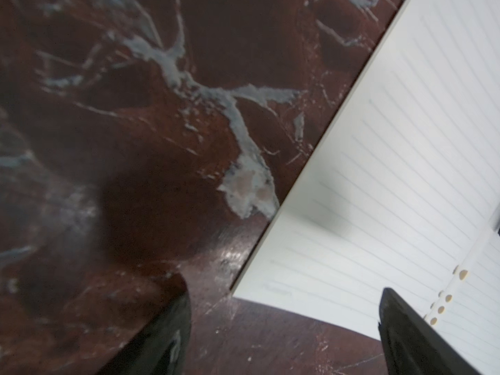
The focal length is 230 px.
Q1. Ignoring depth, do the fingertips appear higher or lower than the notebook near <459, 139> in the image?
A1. lower

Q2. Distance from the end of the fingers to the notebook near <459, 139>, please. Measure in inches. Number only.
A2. 4.9

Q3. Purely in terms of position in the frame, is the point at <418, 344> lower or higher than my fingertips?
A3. lower

